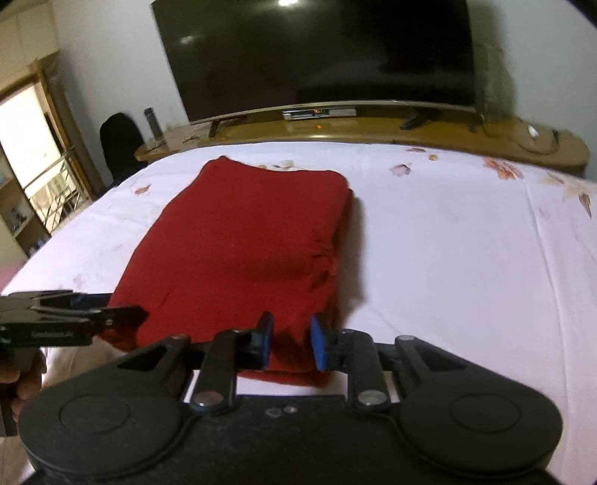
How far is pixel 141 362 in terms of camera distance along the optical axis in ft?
0.242

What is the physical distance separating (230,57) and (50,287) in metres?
0.966

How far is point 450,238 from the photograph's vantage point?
247mm

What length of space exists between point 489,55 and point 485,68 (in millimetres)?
51

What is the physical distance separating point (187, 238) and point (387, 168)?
28.3cm

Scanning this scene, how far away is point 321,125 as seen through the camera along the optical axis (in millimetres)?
856

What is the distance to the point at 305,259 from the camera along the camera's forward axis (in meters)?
0.202

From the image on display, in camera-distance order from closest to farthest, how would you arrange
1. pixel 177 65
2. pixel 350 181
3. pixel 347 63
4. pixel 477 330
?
pixel 477 330 → pixel 350 181 → pixel 347 63 → pixel 177 65

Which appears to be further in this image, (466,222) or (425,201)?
(425,201)

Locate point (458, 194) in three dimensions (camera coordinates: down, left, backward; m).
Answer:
(-0.073, -0.206, -0.295)

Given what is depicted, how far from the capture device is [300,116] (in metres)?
0.923

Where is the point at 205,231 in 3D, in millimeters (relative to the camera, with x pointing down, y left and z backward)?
(-22, 84, -265)

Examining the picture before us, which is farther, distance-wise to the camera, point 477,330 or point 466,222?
point 466,222

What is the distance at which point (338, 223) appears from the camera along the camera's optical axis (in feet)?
0.784

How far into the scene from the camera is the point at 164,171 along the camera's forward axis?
0.567m

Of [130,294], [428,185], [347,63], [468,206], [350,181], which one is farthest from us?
[347,63]

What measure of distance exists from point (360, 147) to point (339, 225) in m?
0.263

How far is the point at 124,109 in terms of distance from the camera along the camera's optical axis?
5.509 feet

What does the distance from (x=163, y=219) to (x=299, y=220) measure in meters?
0.168

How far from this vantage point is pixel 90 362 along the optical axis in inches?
8.36

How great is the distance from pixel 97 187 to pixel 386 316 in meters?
3.236

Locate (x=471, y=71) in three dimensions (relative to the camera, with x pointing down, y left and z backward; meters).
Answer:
(-0.520, -0.512, -0.541)

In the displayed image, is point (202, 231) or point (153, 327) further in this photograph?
point (202, 231)
